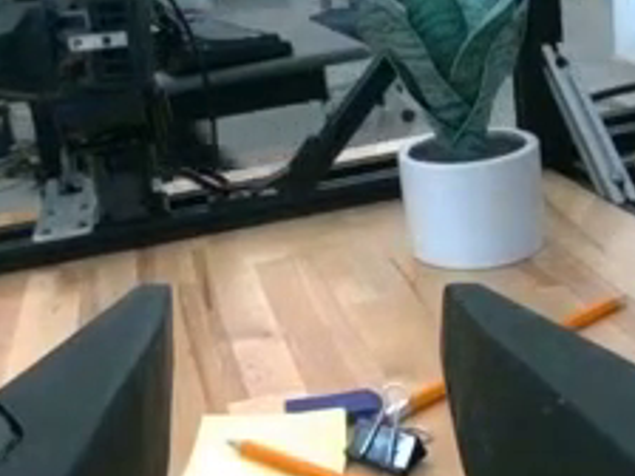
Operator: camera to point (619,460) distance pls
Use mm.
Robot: ~71 mm
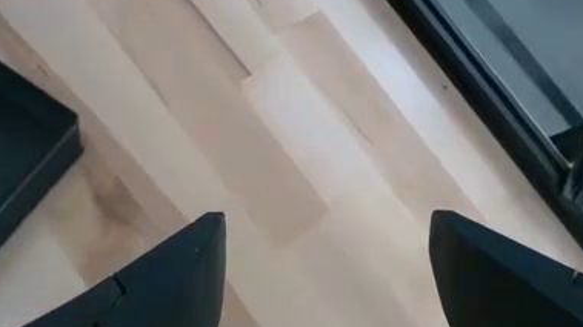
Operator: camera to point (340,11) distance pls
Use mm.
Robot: ~350 mm
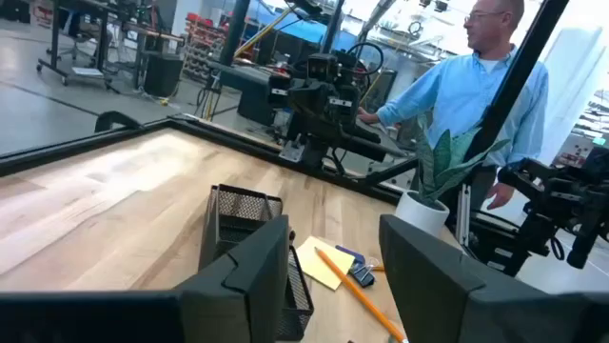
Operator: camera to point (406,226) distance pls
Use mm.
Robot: ~94 mm
